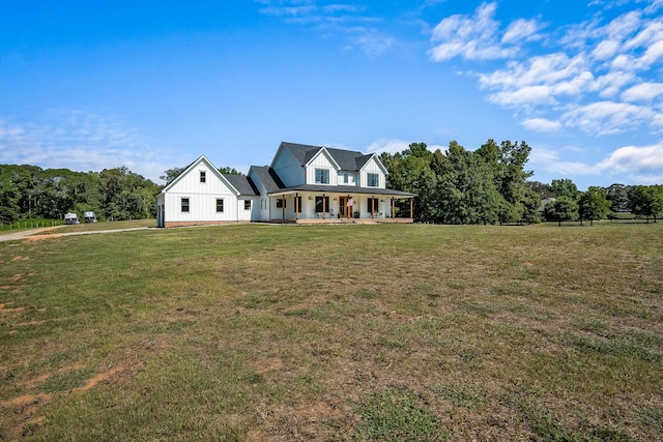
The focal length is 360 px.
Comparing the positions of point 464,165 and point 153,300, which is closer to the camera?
point 153,300

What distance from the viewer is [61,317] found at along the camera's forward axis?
6.30 m

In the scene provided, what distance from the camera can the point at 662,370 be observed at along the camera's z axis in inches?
154

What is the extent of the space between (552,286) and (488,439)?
571 cm

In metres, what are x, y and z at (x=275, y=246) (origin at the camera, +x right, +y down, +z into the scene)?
(-2.33, 1.07, 14.72)

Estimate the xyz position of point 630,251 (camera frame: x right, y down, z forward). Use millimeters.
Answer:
(8928, 897, 10664)

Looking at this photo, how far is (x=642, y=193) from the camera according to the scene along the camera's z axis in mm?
61094

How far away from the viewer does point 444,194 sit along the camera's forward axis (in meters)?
39.1

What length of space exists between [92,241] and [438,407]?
67.9 feet

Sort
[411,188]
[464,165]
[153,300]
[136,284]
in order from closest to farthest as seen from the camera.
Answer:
[153,300] → [136,284] → [464,165] → [411,188]

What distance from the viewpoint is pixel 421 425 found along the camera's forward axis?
304cm

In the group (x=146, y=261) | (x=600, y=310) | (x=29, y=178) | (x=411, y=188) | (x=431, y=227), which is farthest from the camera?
(x=29, y=178)

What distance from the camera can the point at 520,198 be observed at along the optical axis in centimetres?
4878

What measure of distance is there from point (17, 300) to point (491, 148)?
54.7 m

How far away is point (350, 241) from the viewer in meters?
15.8

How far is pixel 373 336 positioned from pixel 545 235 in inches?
525

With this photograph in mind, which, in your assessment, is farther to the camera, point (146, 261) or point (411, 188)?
point (411, 188)

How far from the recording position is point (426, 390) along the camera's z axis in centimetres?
358

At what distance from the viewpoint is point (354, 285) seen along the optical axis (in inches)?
313

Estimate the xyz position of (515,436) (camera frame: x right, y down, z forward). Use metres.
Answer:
(1.49, 1.75, 2.89)

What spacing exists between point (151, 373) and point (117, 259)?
394 inches

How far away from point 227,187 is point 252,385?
109 ft

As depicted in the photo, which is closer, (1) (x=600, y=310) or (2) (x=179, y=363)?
(2) (x=179, y=363)
